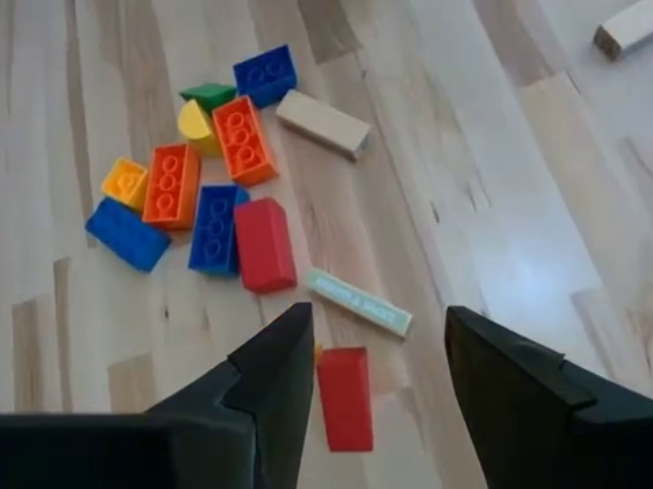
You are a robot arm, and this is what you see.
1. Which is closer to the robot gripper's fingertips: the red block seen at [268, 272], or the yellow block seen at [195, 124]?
the red block
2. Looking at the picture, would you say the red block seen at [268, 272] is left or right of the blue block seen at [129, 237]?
right
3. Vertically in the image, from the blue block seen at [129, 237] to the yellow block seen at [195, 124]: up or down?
up
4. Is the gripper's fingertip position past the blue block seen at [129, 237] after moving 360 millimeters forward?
yes
